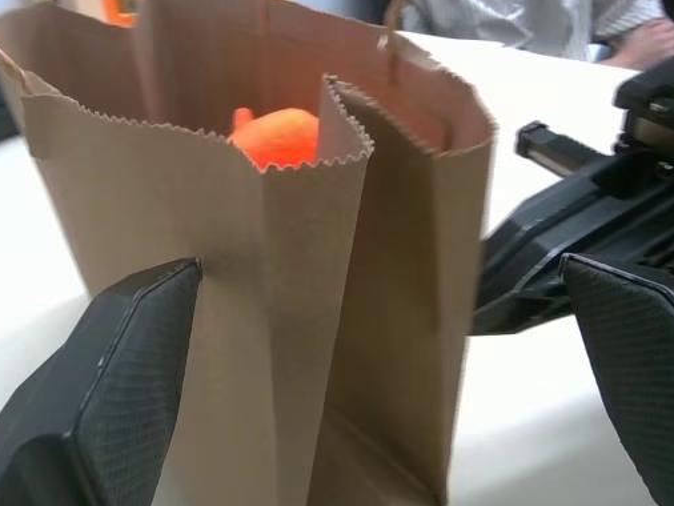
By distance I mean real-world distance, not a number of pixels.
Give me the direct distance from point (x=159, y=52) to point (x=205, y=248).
169 mm

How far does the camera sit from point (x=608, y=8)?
978 mm

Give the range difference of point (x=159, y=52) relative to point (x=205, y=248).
132 mm

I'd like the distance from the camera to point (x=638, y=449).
82 mm

